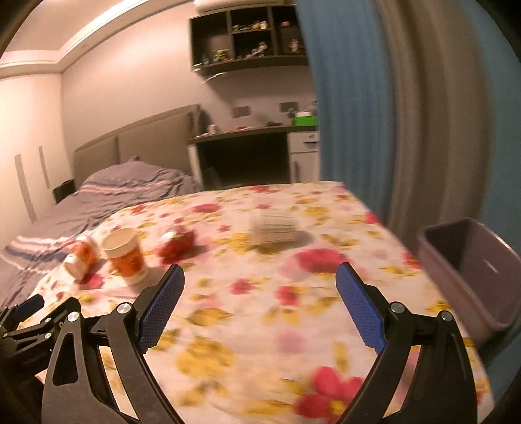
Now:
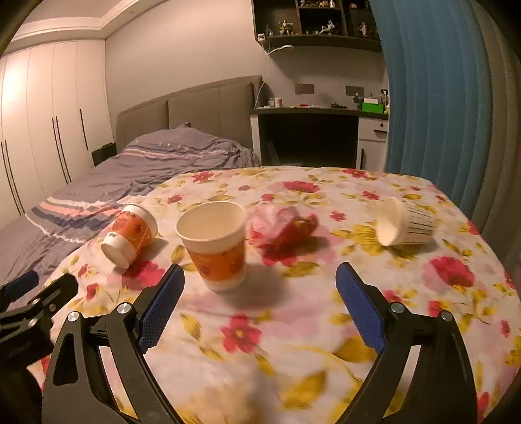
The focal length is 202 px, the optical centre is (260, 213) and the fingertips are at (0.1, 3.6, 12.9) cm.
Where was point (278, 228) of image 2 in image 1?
[166, 242]
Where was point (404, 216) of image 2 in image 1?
[256, 221]
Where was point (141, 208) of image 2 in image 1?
[88, 236]
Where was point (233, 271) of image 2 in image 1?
[133, 269]
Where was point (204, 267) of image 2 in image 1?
[117, 268]
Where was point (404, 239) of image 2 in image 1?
[263, 239]
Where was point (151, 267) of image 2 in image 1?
[96, 276]
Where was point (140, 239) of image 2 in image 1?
[88, 258]
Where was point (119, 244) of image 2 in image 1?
[75, 262]
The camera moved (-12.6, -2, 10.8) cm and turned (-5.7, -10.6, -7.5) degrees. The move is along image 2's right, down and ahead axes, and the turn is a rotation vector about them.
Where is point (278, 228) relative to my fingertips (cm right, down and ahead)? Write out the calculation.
Match in image 1: (166, 242)
Lens distortion: too large to triangulate
Estimated depth ~ 24.0 cm
Right of the camera = (x - centre x) * depth / focal length = (278 - 260) * 24.0 / 202 = 2.1 cm
Down from the camera = (y - centre y) * depth / focal length = (228 - 213) * 24.0 / 202 = 1.8 cm
From the fingertips = (right, down, depth) - fingertips = (2.1, 1.8, 24.0) - (0.1, 3.6, 12.9) = (2.0, -1.8, 11.1) cm
Is that point where the fingertips would close? no
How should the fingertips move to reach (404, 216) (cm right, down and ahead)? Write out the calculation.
Match in image 1: (256, 221)
Lens distortion: too large to triangulate
Estimated depth ~ 20.4 cm
Right of the camera ~ 17.9 cm
Down from the camera ~ 0.4 cm
From the fingertips = (right, down, depth) - fingertips = (17.9, 0.4, 20.4) - (0.1, 3.6, 12.9) = (17.8, -3.2, 7.5) cm
Is that point where the fingertips would close? no
